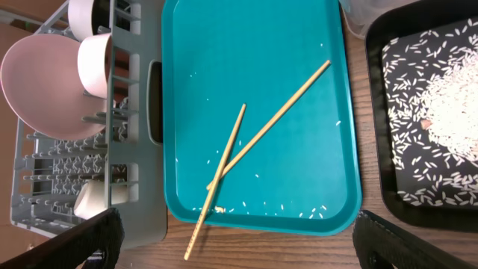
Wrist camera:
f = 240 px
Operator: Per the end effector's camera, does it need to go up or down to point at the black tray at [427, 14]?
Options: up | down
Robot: up
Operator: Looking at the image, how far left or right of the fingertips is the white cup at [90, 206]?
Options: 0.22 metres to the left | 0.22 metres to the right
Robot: 0.22 metres to the left
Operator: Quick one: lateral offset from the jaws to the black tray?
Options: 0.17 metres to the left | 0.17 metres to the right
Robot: 0.17 metres to the right
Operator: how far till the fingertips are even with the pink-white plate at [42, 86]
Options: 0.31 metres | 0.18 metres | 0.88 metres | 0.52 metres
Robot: 0.31 metres
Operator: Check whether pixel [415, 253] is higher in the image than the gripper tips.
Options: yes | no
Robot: no
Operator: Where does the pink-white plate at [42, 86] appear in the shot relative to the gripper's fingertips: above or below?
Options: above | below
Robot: above
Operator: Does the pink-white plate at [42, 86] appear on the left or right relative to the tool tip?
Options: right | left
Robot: left
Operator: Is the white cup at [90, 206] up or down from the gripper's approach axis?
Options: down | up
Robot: down
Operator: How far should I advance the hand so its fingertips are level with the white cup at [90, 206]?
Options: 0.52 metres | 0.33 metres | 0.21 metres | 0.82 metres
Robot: 0.21 metres
